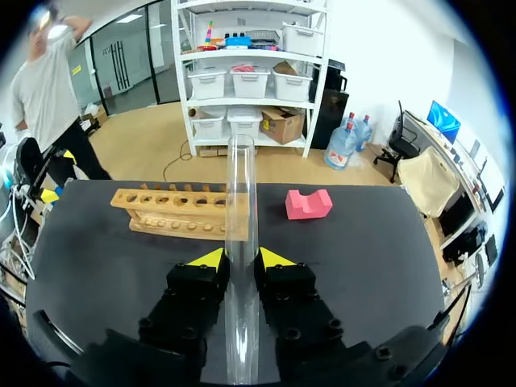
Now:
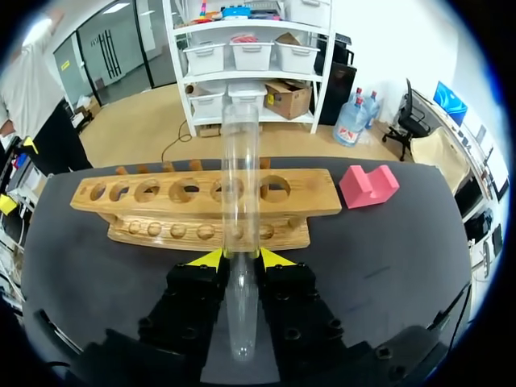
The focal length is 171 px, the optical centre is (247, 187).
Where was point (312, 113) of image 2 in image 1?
[304, 137]
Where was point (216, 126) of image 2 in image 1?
[215, 147]
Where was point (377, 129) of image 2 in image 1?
[370, 151]
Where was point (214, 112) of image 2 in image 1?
[213, 134]
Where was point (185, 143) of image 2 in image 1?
[186, 161]
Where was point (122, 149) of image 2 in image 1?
[127, 161]
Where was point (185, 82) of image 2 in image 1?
[189, 105]
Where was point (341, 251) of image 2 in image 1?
[276, 247]
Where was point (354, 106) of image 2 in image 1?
[344, 131]
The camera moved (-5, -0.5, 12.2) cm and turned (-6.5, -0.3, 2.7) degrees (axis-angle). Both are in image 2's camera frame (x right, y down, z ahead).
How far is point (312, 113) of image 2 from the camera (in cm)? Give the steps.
Match in image 1: (304, 137)
Lens distortion: too large to triangulate
Depth ≈ 146.7 cm
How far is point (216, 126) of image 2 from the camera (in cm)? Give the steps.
Match in image 1: (215, 147)
Lens distortion: small
Corrected for the turn = (215, 147) rotated by (6.5, 0.3, -2.7) degrees = (212, 128)
Shift in x = 212 − 216 = -4 px, too small to triangulate
Depth ≈ 149.0 cm
